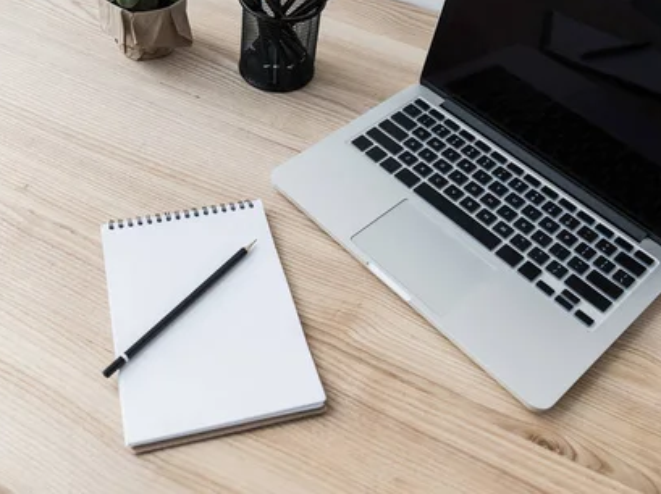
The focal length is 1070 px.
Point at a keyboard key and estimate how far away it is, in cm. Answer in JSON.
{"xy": [458, 215], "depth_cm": 87.3}
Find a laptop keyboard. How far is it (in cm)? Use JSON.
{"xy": [509, 210], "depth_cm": 87.2}
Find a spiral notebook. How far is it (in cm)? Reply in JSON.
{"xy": [212, 336], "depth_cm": 79.4}
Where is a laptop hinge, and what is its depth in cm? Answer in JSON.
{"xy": [547, 171], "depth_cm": 89.8}
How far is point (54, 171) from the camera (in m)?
0.906
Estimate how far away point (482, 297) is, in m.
0.823
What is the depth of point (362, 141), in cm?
92.9
